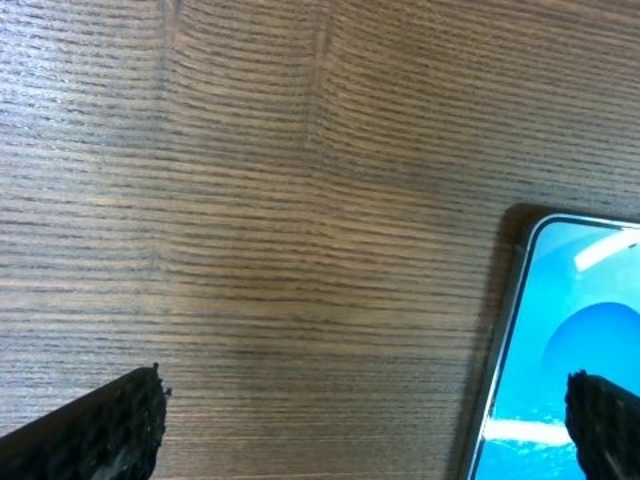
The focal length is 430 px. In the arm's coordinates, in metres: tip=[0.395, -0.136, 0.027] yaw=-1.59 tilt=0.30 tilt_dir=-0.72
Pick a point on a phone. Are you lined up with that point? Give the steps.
Phone: at (611, 278)
Going straight down, the gripper lands at: (347, 323)
Error right in the image ≈ 0.084 m
Error up in the image ≈ 0.013 m
Image right, in the arm's axes = (cos(yaw), sin(yaw)) = (cos(-1.59), sin(-1.59)) = (-0.019, -1.000)
Image up, in the arm's axes = (-sin(yaw), cos(yaw)) = (1.000, -0.019)
Move = error right × image right + error up × image up = 0.084 × (-0.019, -1.000) + 0.013 × (1.000, -0.019) = (0.011, -0.084) m
New position = tip + move = (0.395, -0.136) + (0.011, -0.084) = (0.406, -0.220) m
Distance to move = √(0.011² + (-0.084)²) = 0.085 m
Lined up (within 0.02 m)? 0.085 ≥ 0.02, so no
